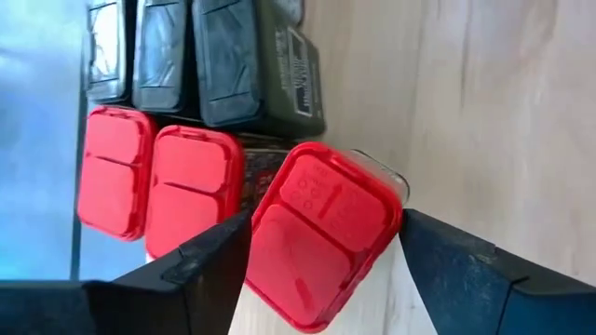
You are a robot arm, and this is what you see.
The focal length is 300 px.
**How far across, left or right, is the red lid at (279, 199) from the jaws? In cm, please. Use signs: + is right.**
-1.7

